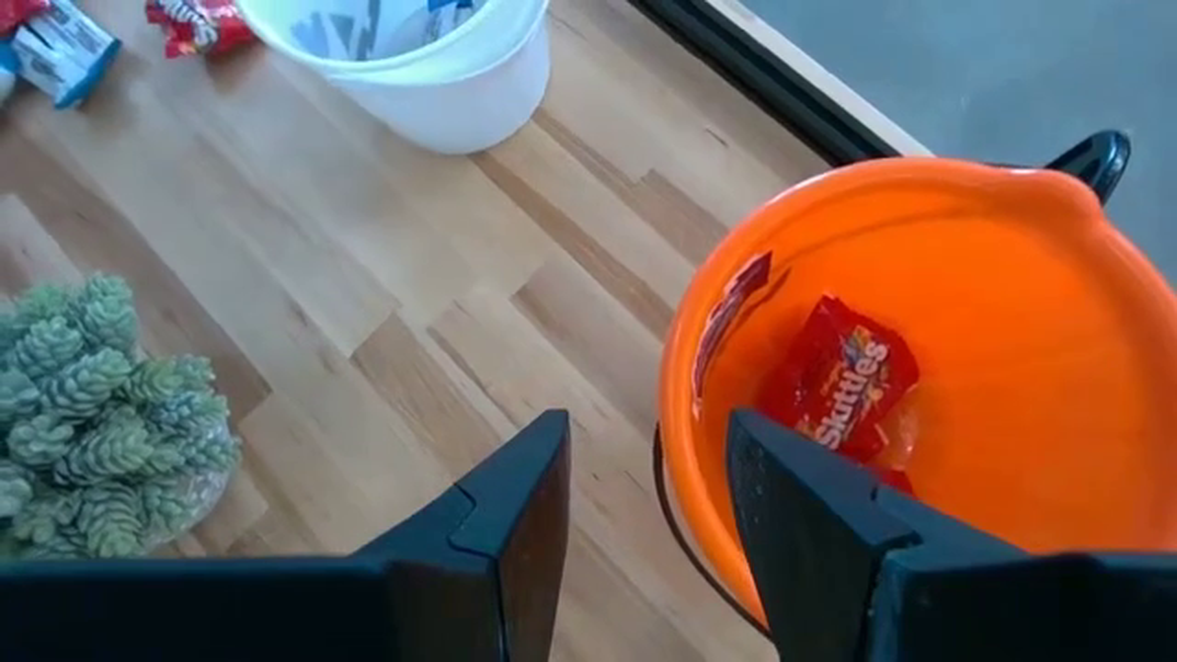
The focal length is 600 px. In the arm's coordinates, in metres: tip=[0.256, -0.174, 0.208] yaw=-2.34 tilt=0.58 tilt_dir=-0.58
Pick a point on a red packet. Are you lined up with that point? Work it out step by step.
Red packet: at (837, 390)
Going straight down, the gripper lands at: (666, 443)
Error right in the image ≈ 0.084 m
Error up in the image ≈ 0.028 m
Image right, in the arm's axes = (cos(yaw), sin(yaw)) = (cos(-2.34), sin(-2.34)) = (-0.696, -0.718)
Image up, in the arm's axes = (-sin(yaw), cos(yaw)) = (0.718, -0.696)
Move = error right × image right + error up × image up = 0.084 × (-0.696, -0.718) + 0.028 × (0.718, -0.696) = (-0.038, -0.080) m
Goal = tip + move = (0.256, -0.174) + (-0.038, -0.080) = (0.218, -0.254) m
Distance to move = √((-0.038)² + (-0.080)²) = 0.089 m
Lined up (within 0.02 m)? 0.089 ≥ 0.02, so no
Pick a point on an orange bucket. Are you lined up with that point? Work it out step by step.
Orange bucket: at (927, 366)
Going straight down, the gripper lands at: (666, 443)
Error right in the image ≈ 0.129 m
Error up in the image ≈ 0.040 m
Image right, in the arm's axes = (cos(yaw), sin(yaw)) = (cos(-2.34), sin(-2.34)) = (-0.696, -0.718)
Image up, in the arm's axes = (-sin(yaw), cos(yaw)) = (0.718, -0.696)
Move = error right × image right + error up × image up = 0.129 × (-0.696, -0.718) + 0.040 × (0.718, -0.696) = (-0.061, -0.120) m
Goal = tip + move = (0.256, -0.174) + (-0.061, -0.120) = (0.195, -0.294) m
Distance to move = √((-0.061)² + (-0.120)²) = 0.135 m
Lined up (within 0.02 m)? 0.135 ≥ 0.02, so no
